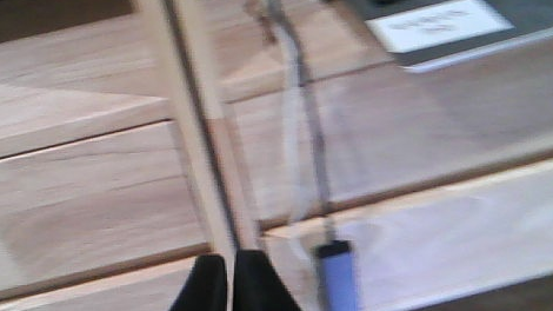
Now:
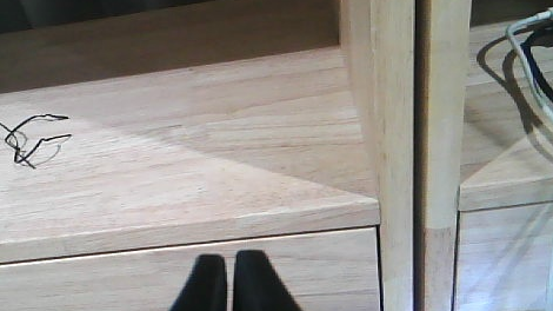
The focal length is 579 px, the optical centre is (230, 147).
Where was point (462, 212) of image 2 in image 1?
[228, 103]
